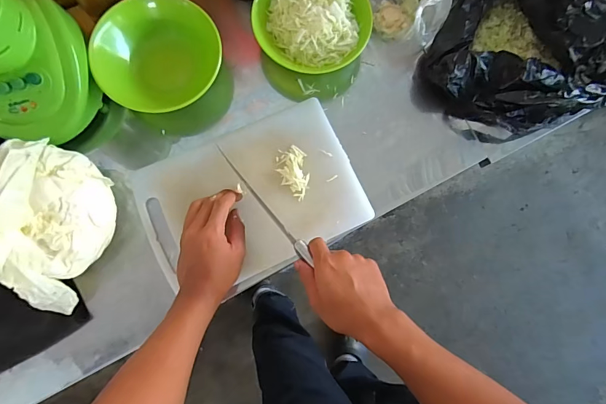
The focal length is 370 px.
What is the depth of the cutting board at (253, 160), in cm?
53.6
